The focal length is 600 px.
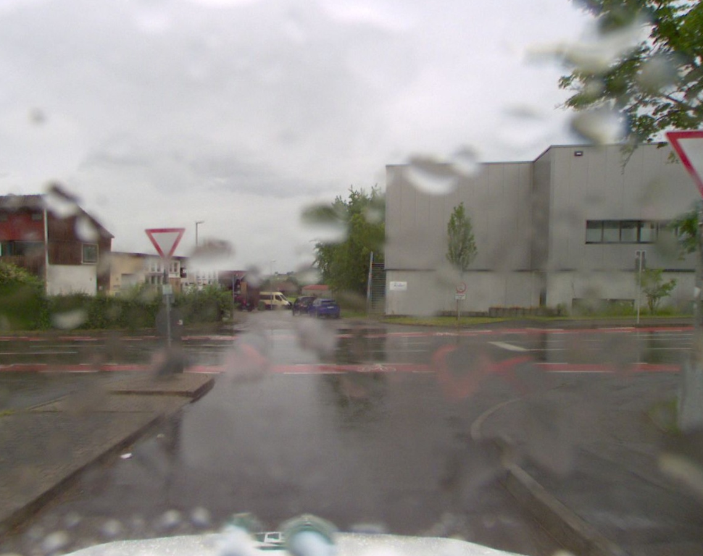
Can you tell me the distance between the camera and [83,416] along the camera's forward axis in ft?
24.4

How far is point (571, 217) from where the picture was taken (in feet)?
126

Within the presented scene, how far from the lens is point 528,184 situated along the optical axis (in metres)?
43.6

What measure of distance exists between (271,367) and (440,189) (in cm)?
3115

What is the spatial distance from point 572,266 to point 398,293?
11692 mm

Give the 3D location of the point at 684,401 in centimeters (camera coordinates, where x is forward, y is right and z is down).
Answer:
(664, 336, 127)

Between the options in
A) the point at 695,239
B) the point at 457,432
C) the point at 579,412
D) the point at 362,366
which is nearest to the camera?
the point at 457,432

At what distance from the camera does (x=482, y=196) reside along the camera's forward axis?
43810 mm

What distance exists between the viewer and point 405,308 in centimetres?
4437

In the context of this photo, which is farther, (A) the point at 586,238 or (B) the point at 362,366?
(A) the point at 586,238

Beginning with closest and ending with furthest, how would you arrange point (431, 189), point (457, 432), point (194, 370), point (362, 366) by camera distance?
point (457, 432) < point (194, 370) < point (362, 366) < point (431, 189)

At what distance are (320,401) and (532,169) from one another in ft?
122

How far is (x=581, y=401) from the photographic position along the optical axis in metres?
9.37

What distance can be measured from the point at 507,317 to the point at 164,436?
30.1 metres

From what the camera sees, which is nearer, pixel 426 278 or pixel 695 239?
pixel 695 239

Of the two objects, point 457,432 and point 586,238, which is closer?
point 457,432

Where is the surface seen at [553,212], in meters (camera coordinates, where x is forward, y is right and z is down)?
(38.54, 11.91, -3.84)

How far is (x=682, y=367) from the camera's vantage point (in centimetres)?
668

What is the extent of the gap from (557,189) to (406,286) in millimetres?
11821

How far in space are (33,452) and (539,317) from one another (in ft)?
104

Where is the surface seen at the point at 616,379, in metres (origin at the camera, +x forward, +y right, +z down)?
(12.05, 4.92, 1.91)

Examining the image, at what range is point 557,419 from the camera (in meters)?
8.01

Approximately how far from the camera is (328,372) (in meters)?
14.1
